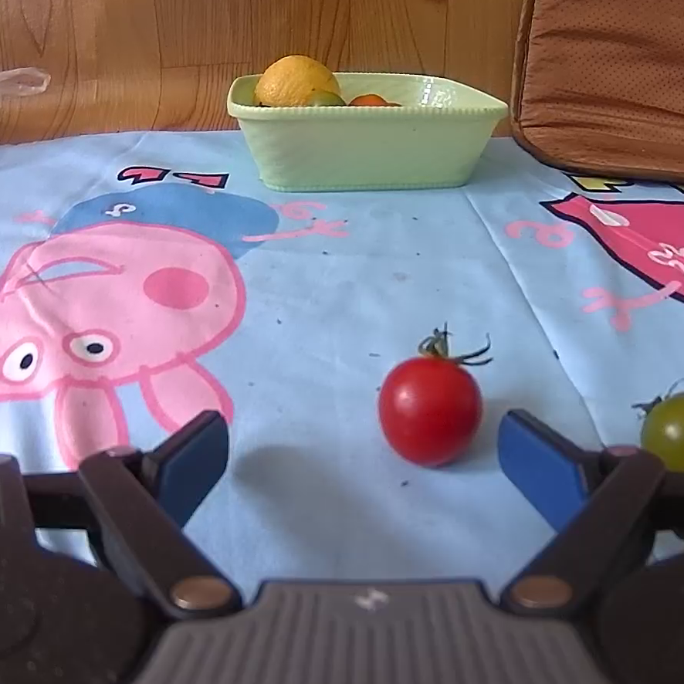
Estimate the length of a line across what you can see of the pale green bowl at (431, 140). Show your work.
True size: about 14.8 cm
Edges: (243, 133), (494, 129)
Size in pixels = sqrt((494 - 243)^2 + (133 - 129)^2) = 251 px
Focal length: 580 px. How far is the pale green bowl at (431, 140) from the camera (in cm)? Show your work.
Depth = focal length * true size / size in pixels = 580 * 14.8 / 251 = 34.2 cm
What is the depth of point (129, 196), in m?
0.322
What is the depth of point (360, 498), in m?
0.149
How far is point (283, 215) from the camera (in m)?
0.303
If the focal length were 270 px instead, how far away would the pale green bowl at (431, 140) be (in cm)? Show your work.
Depth = focal length * true size / size in pixels = 270 * 14.8 / 251 = 15.9 cm
